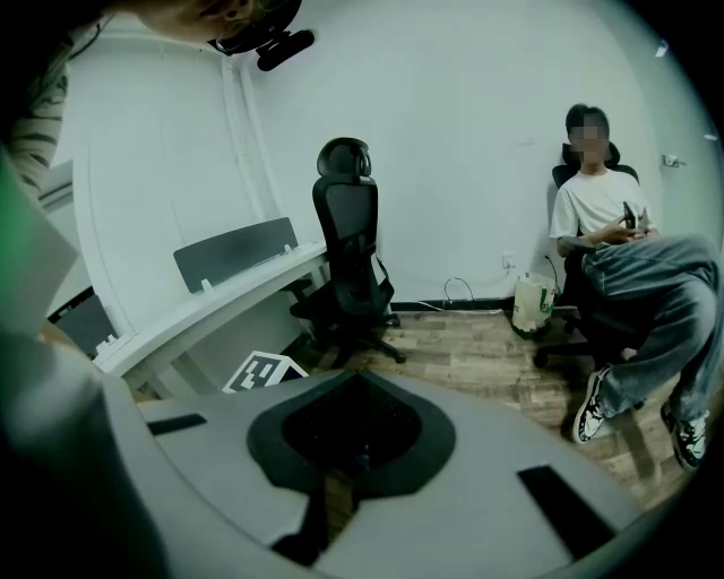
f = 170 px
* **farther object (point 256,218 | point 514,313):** point 256,218
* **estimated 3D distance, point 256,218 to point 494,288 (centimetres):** 172.5
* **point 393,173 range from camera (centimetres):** 95.9
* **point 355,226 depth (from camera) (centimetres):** 79.7
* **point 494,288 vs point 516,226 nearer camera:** point 516,226
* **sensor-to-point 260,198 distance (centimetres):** 106.1
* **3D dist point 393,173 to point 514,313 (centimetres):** 114.9
